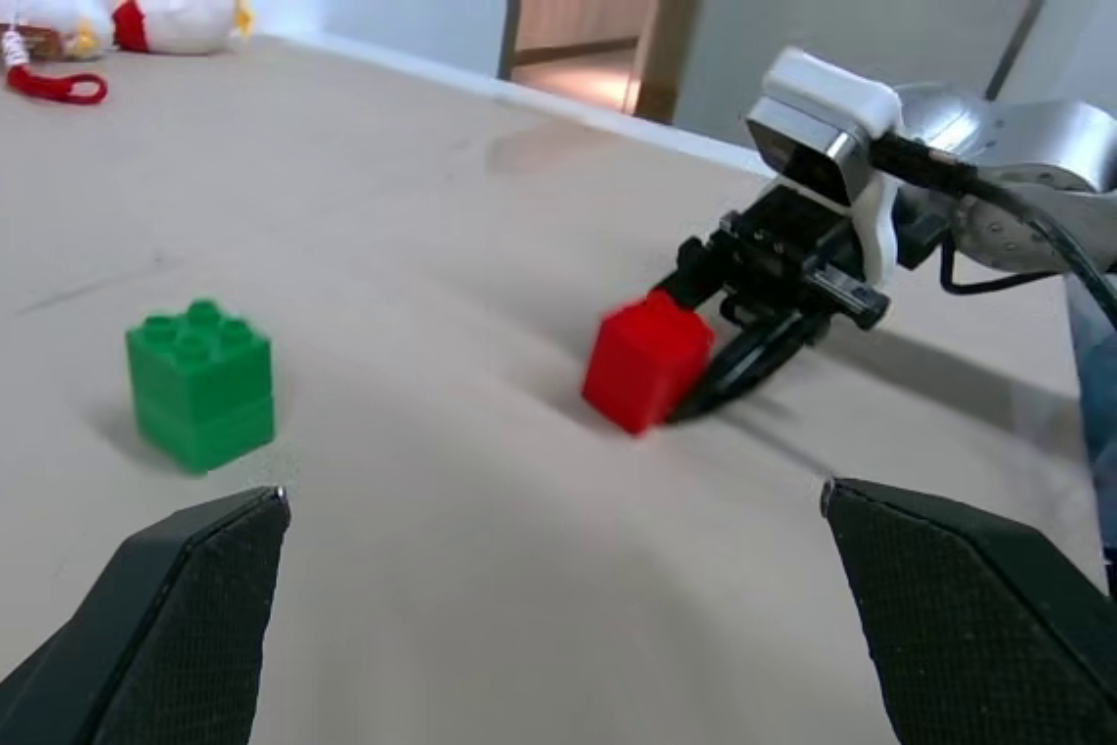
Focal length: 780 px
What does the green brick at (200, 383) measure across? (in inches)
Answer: That'd be about 1.7 inches.
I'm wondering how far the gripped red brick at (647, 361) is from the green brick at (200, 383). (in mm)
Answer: Straight line: 149 millimeters.
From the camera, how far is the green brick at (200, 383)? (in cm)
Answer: I'd estimate 22.3 centimeters.
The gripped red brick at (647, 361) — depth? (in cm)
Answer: Looks like 27.3 centimeters.
